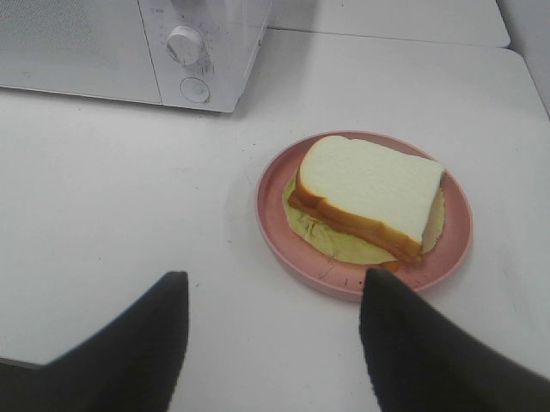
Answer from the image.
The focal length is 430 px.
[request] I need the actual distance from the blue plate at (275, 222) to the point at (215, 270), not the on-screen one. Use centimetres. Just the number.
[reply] not in frame
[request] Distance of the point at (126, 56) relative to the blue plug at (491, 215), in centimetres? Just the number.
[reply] not in this picture
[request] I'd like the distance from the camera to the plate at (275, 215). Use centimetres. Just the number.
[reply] 42.5
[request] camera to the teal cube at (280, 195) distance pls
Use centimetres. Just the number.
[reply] not in this picture
